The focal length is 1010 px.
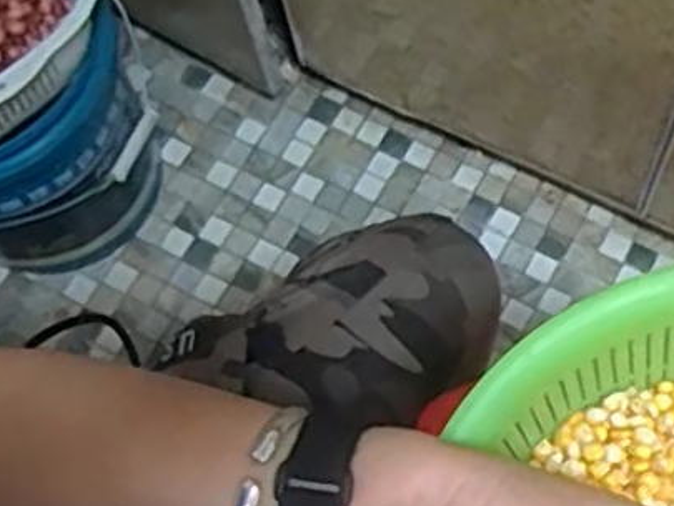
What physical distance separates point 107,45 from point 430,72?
1.227 ft

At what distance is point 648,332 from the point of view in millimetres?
436

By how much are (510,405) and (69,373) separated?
0.579 feet

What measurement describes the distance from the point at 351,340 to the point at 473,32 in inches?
16.99

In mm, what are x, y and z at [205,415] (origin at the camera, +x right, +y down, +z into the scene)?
(-46, 59, 376)

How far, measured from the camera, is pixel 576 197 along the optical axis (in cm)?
107.7

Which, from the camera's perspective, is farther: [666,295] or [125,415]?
[666,295]

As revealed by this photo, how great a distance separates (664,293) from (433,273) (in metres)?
0.204

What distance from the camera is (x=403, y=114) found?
115.8 cm

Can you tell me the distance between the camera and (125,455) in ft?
1.222

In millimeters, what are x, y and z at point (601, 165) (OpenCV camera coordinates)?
(264, -87, 978)

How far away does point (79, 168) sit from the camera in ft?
3.241

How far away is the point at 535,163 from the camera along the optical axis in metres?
1.096

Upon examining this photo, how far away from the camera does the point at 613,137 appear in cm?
91.8

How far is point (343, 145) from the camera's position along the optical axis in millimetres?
1159

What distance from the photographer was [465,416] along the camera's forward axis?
415 mm

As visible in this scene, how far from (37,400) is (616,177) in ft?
2.362

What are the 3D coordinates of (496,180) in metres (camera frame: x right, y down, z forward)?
(0.179, -0.080, 1.108)

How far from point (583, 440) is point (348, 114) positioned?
759 mm
